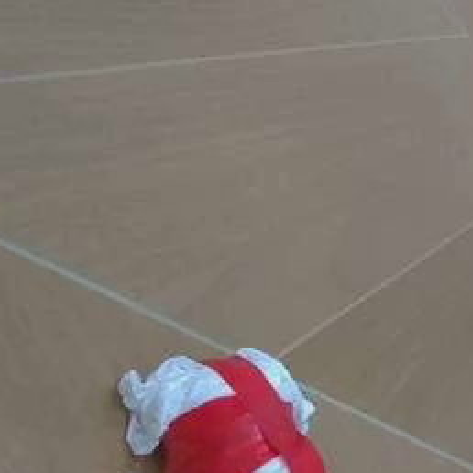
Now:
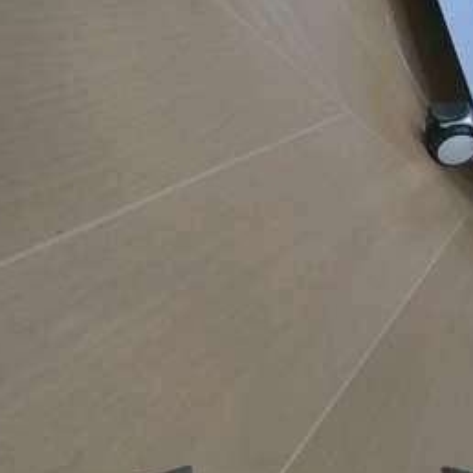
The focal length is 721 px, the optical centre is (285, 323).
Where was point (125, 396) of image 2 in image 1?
[245, 196]
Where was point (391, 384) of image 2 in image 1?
out of view
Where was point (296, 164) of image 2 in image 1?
[411, 64]
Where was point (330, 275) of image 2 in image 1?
[431, 164]
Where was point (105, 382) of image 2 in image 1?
[230, 180]
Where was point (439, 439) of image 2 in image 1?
out of view
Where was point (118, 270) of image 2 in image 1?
[249, 102]
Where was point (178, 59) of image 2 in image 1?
out of view
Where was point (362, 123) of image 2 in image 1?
out of view
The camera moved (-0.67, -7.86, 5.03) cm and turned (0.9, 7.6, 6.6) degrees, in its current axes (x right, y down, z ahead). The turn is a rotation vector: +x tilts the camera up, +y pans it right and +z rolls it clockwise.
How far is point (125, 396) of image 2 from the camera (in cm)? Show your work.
Match in image 1: (245, 196)
Lens distortion: small
Without the rotation = (245, 196) rotated by (-0.9, -7.6, -6.6) degrees = (134, 217)
Disparity in y = 217 - 396 = -179 px
Pixels from centre = 217 - 323 = -106 px
Depth = (focal length * move down - pixels from centre * move ahead) / disparity = (721 * (-7.86) - (-106) * 5.03) / (-179) = (-5667.06 - (-533.18)) / (-179) = -5133.88 / (-179) = 28.7 cm
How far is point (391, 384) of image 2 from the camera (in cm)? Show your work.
Match in image 1: out of view, so can't triangulate
Estimated depth: about 45.4 cm
